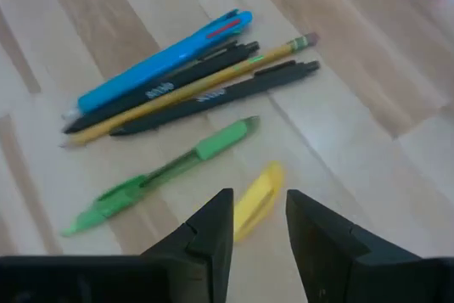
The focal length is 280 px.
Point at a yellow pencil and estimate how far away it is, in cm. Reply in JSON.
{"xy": [191, 86], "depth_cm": 18.7}
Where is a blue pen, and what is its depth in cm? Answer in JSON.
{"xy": [161, 60], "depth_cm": 18.8}
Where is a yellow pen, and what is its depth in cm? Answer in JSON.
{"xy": [254, 201], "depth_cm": 16.0}
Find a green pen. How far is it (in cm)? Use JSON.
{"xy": [161, 175], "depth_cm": 17.3}
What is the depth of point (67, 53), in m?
0.21
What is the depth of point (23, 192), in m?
0.18
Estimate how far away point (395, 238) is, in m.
0.16
